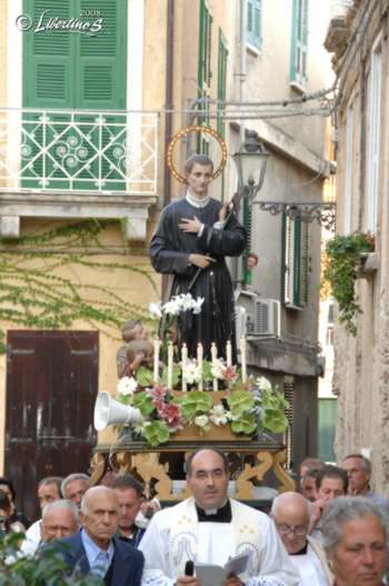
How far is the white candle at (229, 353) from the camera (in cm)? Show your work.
Endpoints: (228, 340), (229, 366)
True size ~ 18.4 cm
Size in pixels = sqrt((229 - 228)**2 + (366 - 340)**2) = 26 px
Focal length ~ 2120 px
Depth = focal length * true size / size in pixels = 2120 * 18.4 / 26 = 1500.3 cm
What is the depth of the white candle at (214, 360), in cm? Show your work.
Endpoints: (214, 342), (215, 391)
True size ~ 33.9 cm
Size in pixels = sqrt((215 - 214)**2 + (391 - 342)**2) = 49 px
Depth = focal length * true size / size in pixels = 2120 * 33.9 / 49 = 1466.7 cm
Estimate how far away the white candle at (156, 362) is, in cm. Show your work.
Endpoints: (157, 336), (156, 382)
True size ~ 31.2 cm
Size in pixels = sqrt((157 - 156)**2 + (382 - 336)**2) = 46 px
Depth = focal length * true size / size in pixels = 2120 * 31.2 / 46 = 1437.9 cm
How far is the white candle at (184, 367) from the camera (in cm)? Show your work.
Endpoints: (184, 343), (184, 391)
True size ~ 33.3 cm
Size in pixels = 391 - 343 = 48 px
Depth = focal length * true size / size in pixels = 2120 * 33.3 / 48 = 1470.8 cm
